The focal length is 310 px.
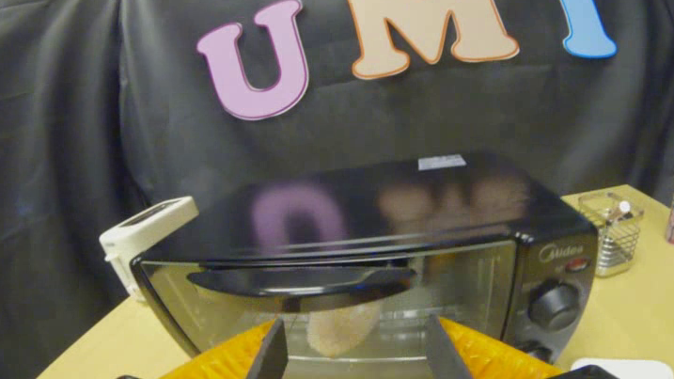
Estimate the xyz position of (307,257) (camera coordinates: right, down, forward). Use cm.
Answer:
(-1.6, 4.2, 16.4)

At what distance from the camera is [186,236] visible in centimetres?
23.6

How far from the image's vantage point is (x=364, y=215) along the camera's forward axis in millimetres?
203

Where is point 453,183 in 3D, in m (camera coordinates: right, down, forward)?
(0.092, -0.006, 0.231)

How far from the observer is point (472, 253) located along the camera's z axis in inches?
5.79

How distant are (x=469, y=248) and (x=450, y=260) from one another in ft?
0.040

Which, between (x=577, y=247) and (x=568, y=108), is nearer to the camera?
(x=577, y=247)

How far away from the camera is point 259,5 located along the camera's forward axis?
23.17 inches

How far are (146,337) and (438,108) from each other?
73.0 cm

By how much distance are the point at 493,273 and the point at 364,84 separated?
550mm

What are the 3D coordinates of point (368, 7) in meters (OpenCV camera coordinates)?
(0.057, -0.438, 0.538)

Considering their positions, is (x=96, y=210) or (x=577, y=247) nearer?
(x=577, y=247)

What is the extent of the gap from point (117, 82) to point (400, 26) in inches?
32.36

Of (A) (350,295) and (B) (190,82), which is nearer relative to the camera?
(A) (350,295)

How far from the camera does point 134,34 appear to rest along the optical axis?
2.217ft

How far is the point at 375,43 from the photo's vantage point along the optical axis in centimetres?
56.6

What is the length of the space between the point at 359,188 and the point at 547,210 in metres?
0.157

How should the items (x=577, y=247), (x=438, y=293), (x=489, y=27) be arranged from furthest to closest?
(x=489, y=27) → (x=438, y=293) → (x=577, y=247)

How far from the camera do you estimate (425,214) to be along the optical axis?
0.184 meters

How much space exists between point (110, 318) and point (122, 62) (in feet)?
2.677

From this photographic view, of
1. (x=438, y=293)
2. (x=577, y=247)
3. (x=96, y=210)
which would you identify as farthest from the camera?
(x=96, y=210)

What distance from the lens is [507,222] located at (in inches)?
5.90

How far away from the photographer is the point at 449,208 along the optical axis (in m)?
0.186
